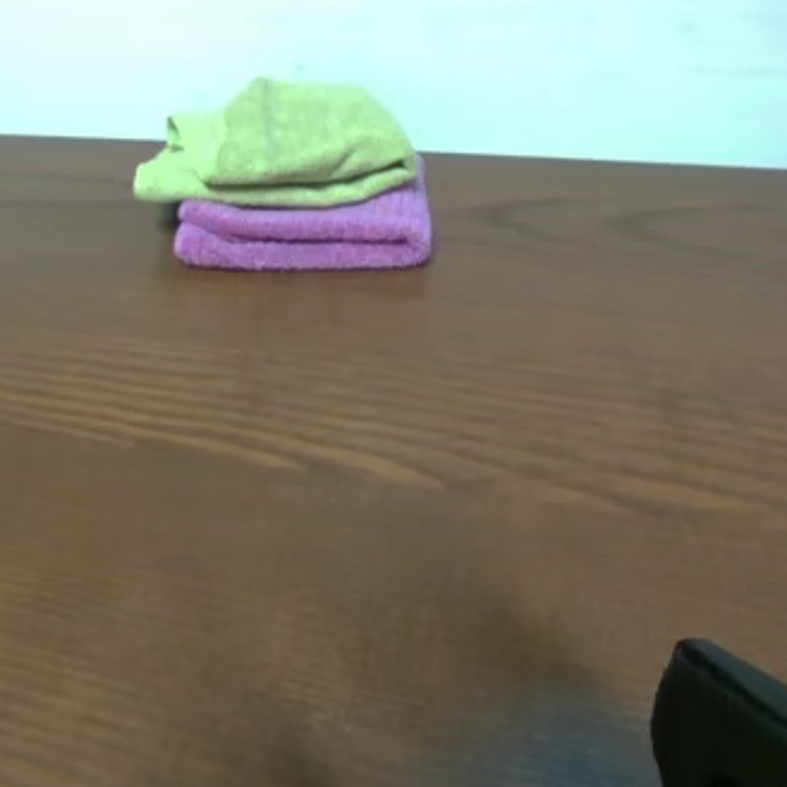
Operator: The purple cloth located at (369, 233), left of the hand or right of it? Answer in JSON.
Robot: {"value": "right"}
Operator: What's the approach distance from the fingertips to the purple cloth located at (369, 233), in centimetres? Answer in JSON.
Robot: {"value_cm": 36.6}
